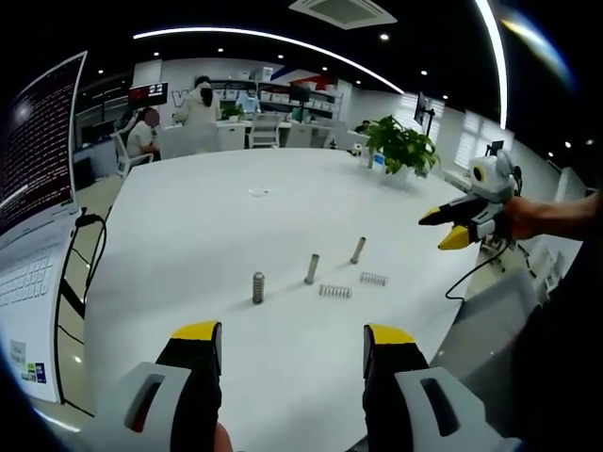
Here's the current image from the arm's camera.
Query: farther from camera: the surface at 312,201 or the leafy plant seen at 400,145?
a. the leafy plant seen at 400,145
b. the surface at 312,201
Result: a.
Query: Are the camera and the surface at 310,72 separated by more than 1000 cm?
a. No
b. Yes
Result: a.
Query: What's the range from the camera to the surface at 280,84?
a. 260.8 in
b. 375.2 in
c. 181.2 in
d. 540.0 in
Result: c.
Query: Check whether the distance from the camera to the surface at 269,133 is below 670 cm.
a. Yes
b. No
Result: a.
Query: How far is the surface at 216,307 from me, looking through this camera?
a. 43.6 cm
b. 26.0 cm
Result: b.
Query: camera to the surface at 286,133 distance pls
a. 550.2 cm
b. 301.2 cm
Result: b.
